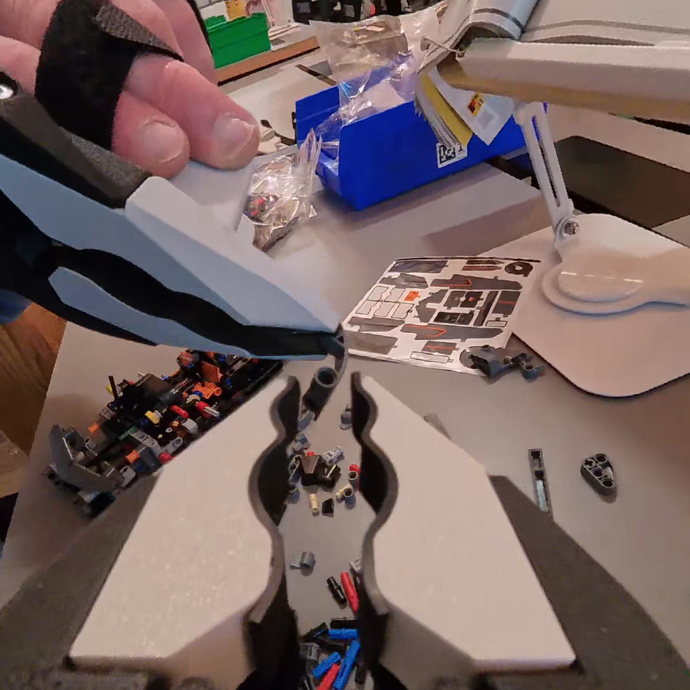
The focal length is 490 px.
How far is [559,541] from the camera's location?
0.08 meters

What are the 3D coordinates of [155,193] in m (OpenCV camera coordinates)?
(-0.050, -0.038, 0.135)

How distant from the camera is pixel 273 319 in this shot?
0.480 feet

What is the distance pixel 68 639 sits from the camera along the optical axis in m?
0.06

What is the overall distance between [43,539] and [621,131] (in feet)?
2.51

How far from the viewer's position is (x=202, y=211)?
0.462 ft

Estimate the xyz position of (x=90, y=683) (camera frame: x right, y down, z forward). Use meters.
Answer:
(-0.031, 0.042, 0.053)

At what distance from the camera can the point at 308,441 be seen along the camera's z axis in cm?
35.7

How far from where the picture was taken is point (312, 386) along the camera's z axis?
0.15 m

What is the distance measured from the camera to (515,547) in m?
0.08

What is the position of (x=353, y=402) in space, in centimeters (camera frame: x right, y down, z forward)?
(0.2, 1.7, 13.0)

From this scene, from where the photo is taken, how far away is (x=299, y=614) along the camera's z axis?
0.25 metres

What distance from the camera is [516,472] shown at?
0.979ft
